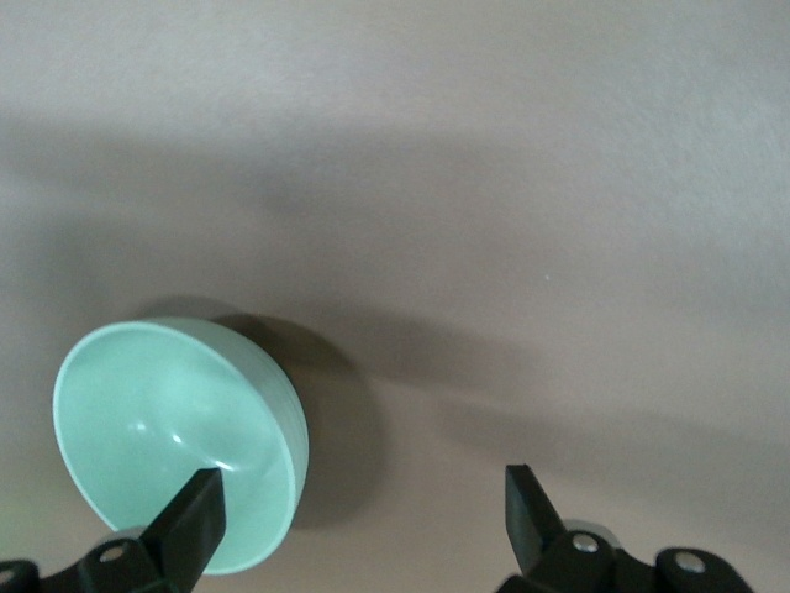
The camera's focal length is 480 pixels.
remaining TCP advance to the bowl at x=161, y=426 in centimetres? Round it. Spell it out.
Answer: Ten centimetres
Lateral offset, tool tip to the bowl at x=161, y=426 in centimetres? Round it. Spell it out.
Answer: Left by twelve centimetres
